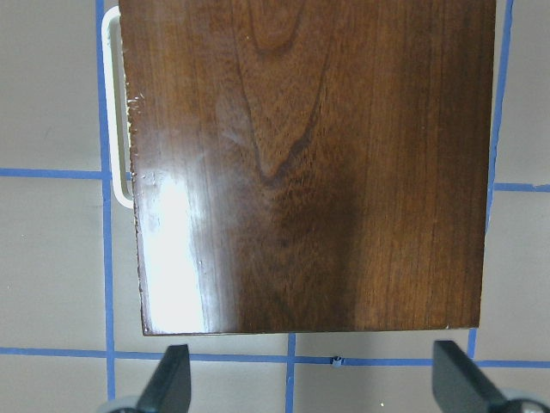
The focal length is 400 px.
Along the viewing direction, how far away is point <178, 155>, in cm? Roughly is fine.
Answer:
Around 28 centimeters.
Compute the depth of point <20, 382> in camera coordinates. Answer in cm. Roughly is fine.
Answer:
Around 54 centimeters.
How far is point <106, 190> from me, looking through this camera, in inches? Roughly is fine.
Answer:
Around 20 inches.
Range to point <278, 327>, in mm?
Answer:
Around 306 millimeters.
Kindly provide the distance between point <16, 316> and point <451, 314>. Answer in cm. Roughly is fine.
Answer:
Around 53 centimeters.
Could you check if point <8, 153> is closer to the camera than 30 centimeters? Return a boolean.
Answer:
False
